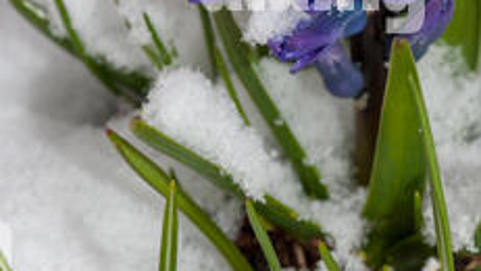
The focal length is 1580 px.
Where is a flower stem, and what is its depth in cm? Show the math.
Pixel: (373, 92)
Endpoints: (363, 184), (375, 13)
Size in the image = √((375 - 363)² + (184 - 13)²) = 171 px
Physical size ≈ 3.8 cm
Depth = focal length · physical size / size in the image = 1580 · 3.8 / 171 = 35.1 cm
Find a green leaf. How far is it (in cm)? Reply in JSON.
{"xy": [442, 242], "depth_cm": 31.6}
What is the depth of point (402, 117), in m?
0.33
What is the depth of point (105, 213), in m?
0.37
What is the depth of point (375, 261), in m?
0.36
